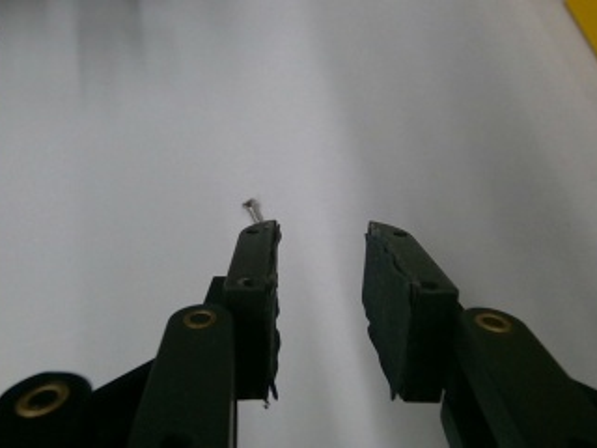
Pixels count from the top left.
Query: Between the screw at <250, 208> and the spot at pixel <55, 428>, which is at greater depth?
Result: the screw at <250, 208>
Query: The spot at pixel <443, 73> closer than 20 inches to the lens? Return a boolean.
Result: true
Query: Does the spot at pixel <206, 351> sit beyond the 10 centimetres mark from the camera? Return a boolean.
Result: false
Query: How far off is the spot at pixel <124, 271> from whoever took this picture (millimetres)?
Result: 184 millimetres
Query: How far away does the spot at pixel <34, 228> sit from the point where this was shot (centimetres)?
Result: 19.7 centimetres
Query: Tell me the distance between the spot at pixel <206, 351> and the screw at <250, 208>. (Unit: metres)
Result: 0.126 metres
